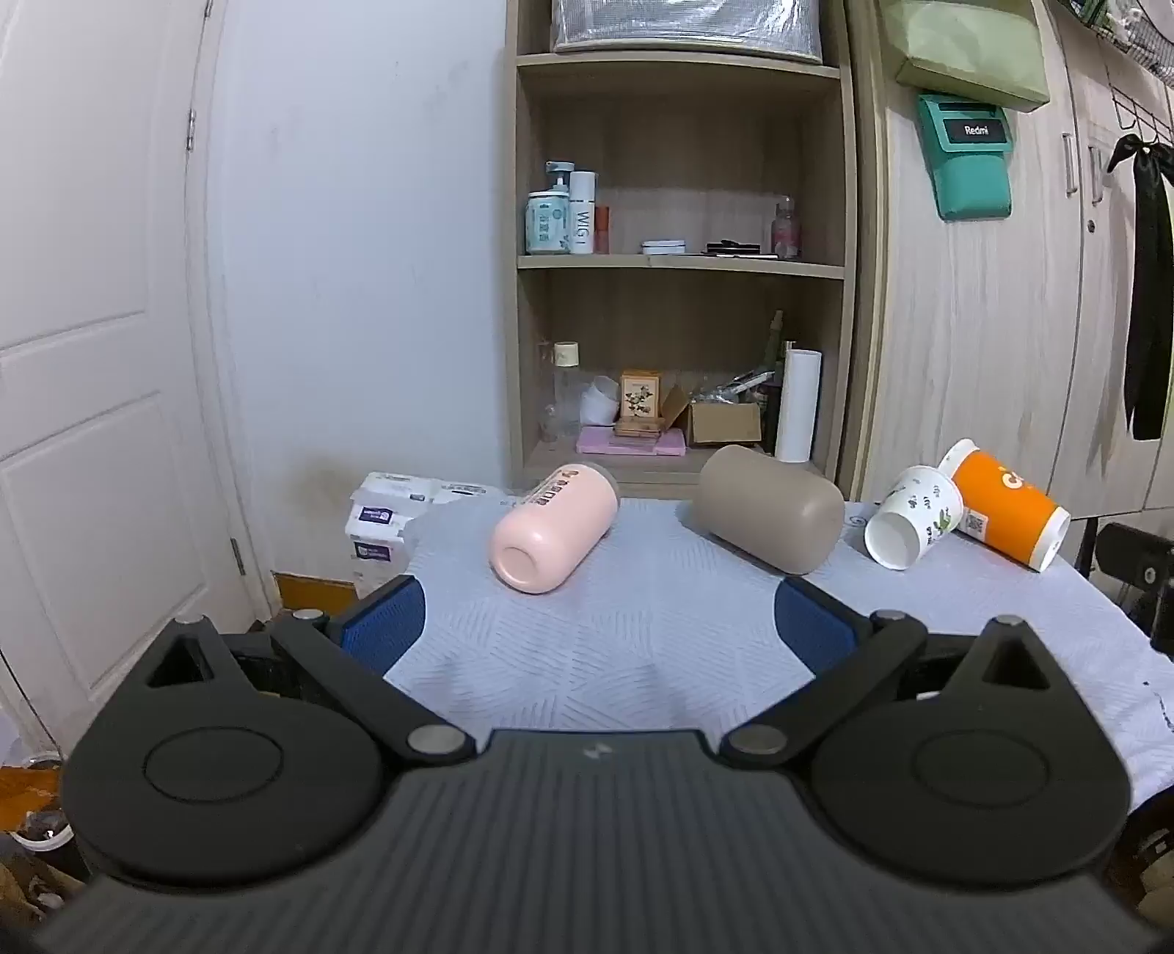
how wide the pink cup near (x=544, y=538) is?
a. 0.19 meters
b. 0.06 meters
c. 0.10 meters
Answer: b
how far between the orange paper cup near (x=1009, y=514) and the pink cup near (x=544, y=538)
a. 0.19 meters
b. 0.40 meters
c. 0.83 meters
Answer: b
